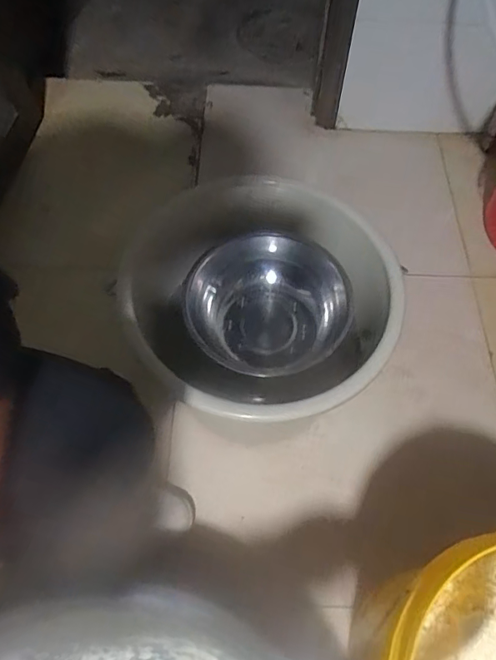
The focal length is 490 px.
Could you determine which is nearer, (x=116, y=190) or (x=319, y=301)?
(x=319, y=301)

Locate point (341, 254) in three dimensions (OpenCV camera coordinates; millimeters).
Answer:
(148, -122, 760)

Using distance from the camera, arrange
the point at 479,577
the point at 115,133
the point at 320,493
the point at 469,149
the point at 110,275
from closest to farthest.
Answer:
the point at 479,577 < the point at 320,493 < the point at 110,275 < the point at 469,149 < the point at 115,133

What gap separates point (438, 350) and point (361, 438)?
24.9 cm

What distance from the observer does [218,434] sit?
843 millimetres

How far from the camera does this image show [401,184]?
119.1 cm

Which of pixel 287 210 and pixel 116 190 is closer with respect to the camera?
pixel 287 210

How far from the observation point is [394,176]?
1193mm

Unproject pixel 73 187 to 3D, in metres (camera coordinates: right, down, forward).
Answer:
(-0.400, -0.330, 1.120)

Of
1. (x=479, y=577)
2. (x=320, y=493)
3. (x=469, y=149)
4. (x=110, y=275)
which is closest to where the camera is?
(x=479, y=577)

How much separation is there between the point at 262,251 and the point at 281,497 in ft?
1.336

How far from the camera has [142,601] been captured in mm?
611

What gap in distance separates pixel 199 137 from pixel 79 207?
326 millimetres

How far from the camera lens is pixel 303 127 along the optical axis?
1214mm

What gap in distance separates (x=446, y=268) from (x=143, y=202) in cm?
75.1

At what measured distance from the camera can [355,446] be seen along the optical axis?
85.3cm

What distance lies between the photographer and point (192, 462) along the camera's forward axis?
83.2cm

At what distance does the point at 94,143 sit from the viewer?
1172 mm

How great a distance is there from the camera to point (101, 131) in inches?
49.48

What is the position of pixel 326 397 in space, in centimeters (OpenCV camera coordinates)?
(9.0, 7.6, 56.1)

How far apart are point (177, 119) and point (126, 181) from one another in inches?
8.00

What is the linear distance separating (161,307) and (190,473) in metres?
0.282

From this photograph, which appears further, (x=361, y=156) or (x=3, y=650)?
(x=361, y=156)
